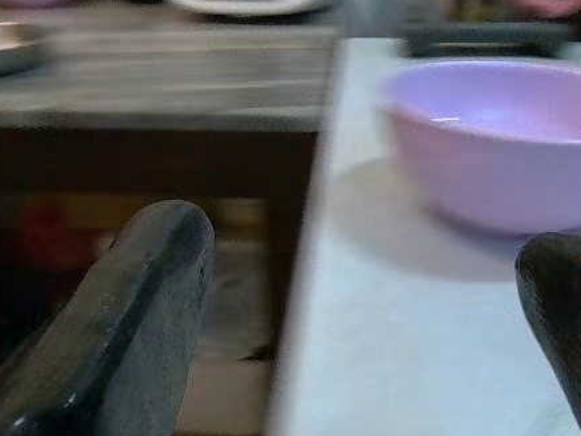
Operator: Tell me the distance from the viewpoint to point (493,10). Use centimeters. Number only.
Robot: 71.2
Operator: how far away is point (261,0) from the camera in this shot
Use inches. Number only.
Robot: 30.6
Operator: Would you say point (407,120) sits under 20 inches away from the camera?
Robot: yes
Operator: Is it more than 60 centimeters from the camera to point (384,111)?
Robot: no
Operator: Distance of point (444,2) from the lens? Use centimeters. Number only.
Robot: 103.1
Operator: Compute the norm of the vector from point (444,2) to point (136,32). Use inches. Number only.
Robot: 24.0
